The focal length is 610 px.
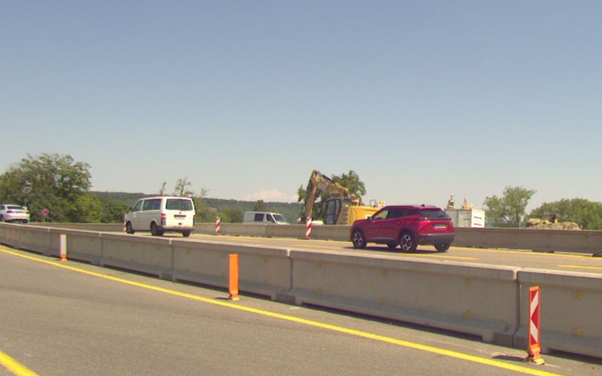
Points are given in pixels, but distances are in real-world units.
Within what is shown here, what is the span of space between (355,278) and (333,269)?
0.48 metres

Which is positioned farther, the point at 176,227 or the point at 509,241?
the point at 176,227

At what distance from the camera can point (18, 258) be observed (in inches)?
754

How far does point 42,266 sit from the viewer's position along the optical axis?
1636 centimetres

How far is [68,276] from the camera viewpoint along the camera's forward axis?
45.2 ft

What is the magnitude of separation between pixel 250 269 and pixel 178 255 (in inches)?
104

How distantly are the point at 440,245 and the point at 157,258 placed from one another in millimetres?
8882

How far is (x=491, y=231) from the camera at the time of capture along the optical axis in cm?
2211

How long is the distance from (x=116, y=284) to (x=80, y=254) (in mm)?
5622

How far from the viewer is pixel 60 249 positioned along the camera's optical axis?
17.4m

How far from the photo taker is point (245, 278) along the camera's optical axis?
10.3 metres

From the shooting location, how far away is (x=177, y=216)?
30184mm

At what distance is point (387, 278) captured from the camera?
25.0 feet

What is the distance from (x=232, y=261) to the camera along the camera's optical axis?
9689mm

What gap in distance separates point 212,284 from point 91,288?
7.42 ft

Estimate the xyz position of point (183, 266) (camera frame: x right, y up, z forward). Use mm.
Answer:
(-2191, -1466, 12048)

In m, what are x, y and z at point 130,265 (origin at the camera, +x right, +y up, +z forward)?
(-3.70, -1.67, 14.11)

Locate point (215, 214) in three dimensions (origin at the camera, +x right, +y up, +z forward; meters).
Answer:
(-5.52, -1.67, 41.25)

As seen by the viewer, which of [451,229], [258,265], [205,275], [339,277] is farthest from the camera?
[451,229]

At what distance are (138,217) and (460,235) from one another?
1935 centimetres

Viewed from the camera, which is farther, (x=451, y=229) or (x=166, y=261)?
(x=451, y=229)

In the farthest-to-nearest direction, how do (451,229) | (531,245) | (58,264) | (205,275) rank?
(531,245)
(451,229)
(58,264)
(205,275)

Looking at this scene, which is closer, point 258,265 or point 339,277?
point 339,277
